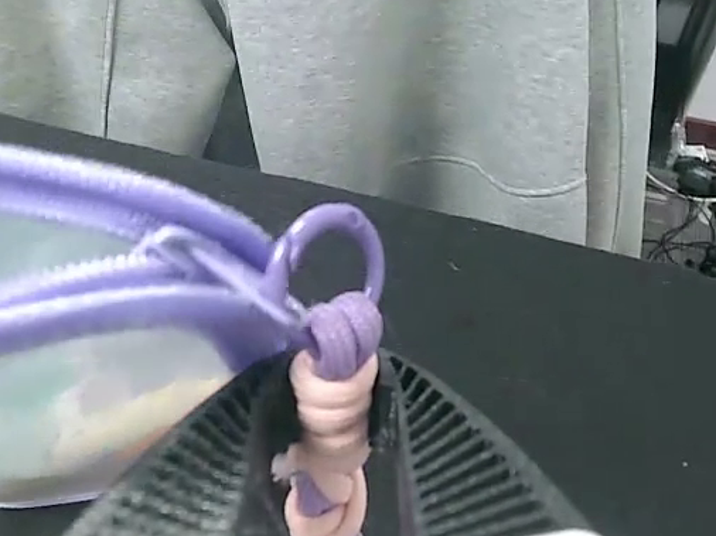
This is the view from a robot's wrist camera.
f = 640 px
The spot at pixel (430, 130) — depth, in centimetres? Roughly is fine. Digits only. 56
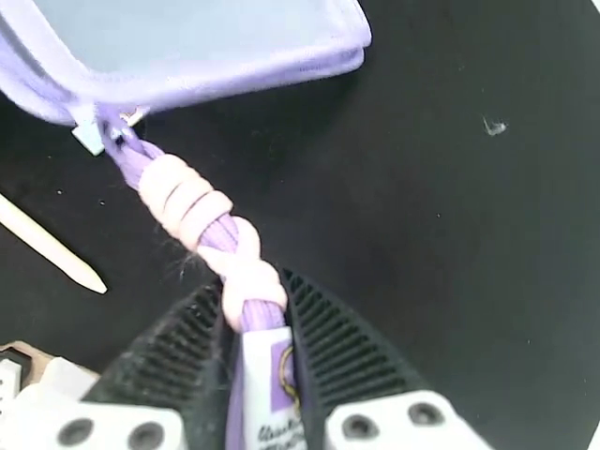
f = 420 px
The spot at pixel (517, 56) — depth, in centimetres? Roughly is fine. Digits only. 36
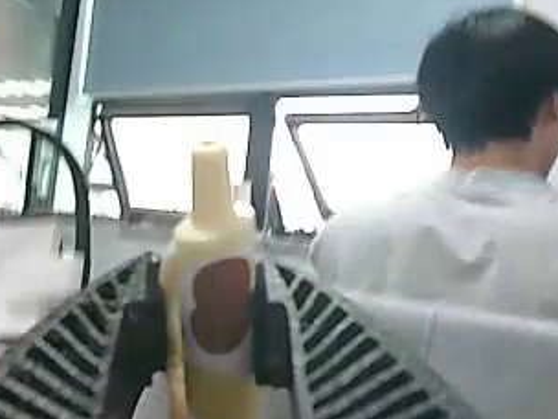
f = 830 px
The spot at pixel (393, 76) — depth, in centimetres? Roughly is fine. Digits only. 193
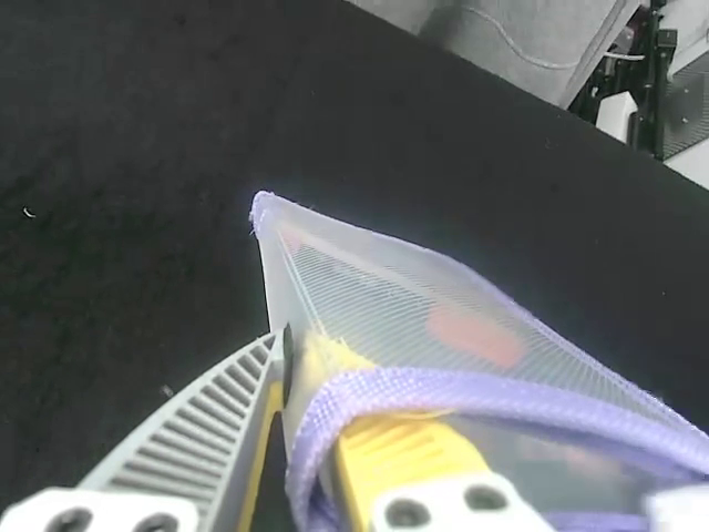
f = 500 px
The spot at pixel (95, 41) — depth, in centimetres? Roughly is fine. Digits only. 33
